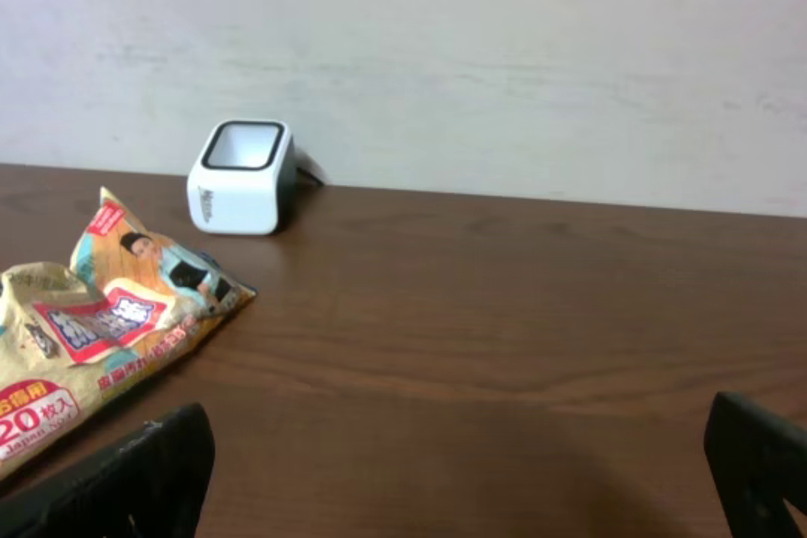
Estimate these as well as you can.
- Right or left: which way to slide the gripper toward the snack bag at (x=84, y=326)? Answer in a sentence.
- Horizontally, the snack bag at (x=84, y=326) is offset from the gripper to the left.
- How far forward must the end effector still travel before its fingertips draw level with the snack bag at (x=84, y=326)? Answer in a sentence.
- The along-axis distance from the fingertips to the snack bag at (x=84, y=326) works out to 7.2 in.
- my fingertips and the small white box at (x=239, y=186): how far apart? Answer in a sentence.
- The distance separating the small white box at (x=239, y=186) from the fingertips is 17.0 in.
